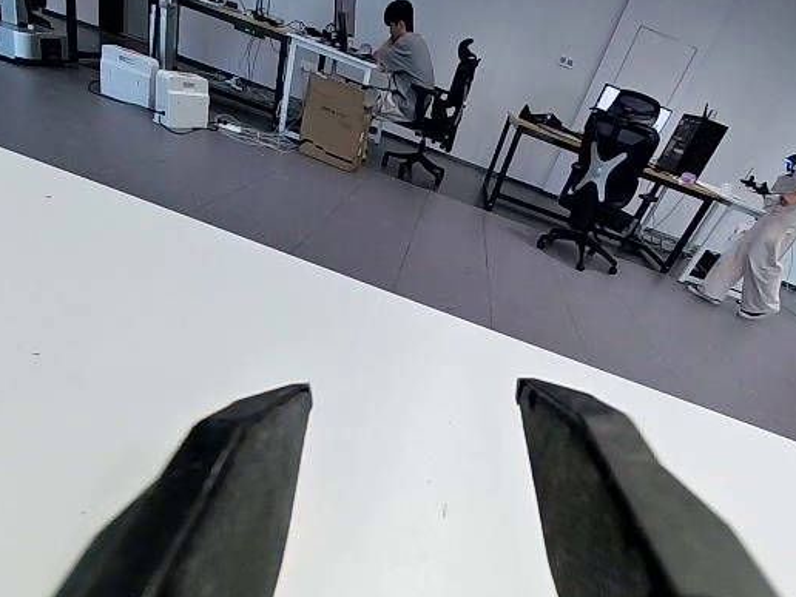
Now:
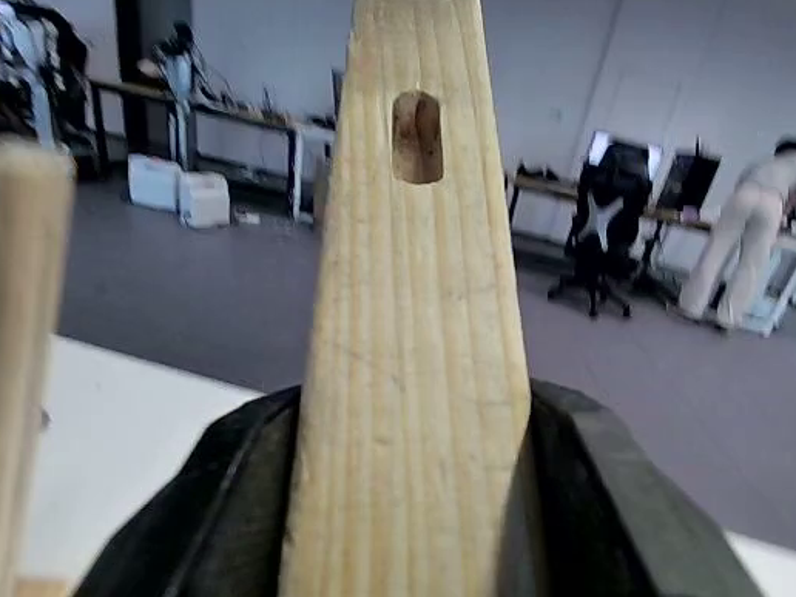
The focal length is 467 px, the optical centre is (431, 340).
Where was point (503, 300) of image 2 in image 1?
moved
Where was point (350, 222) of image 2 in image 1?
moved
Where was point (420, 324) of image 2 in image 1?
moved
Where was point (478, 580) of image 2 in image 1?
out of view
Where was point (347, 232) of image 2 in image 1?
moved
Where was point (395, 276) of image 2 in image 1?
moved
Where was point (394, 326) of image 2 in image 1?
moved
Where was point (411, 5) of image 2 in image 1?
out of view
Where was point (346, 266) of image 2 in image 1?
moved
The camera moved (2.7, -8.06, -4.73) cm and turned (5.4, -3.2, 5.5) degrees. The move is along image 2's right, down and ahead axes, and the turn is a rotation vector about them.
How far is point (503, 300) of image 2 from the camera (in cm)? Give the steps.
In image 1: it moved, so can't triangulate
Depth by eye ≈ 8.6 cm
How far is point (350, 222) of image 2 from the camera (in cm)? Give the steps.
In image 1: it moved, so can't triangulate
Depth by eye ≈ 9.2 cm
